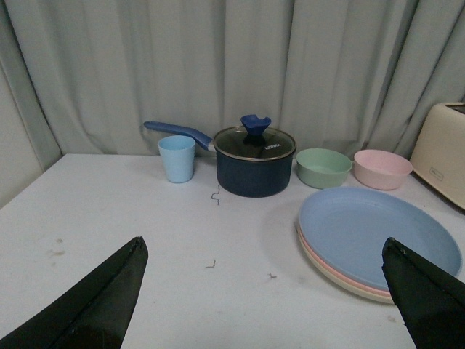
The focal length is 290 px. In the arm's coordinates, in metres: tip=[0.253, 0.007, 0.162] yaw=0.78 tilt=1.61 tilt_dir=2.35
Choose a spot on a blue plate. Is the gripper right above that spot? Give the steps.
Blue plate: pixel (347, 223)
Spot straight below the gripper: below the image
Error right in the image ≈ 0.198 m
Error up in the image ≈ 0.319 m
Image right, in the arm's axes = (cos(yaw), sin(yaw)) = (cos(0.78), sin(0.78)) = (0.711, 0.703)
Image up, in the arm's axes = (-sin(yaw), cos(yaw)) = (-0.703, 0.711)
Move = error right × image right + error up × image up = 0.198 × (0.711, 0.703) + 0.319 × (-0.703, 0.711) = (-0.083, 0.366) m
Goal = tip + move = (0.253, 0.007) + (-0.083, 0.366) = (0.170, 0.373) m
Distance to move = √((-0.083)² + 0.366²) = 0.375 m
Lined up (within 0.02 m)? 0.375 ≥ 0.02, so no
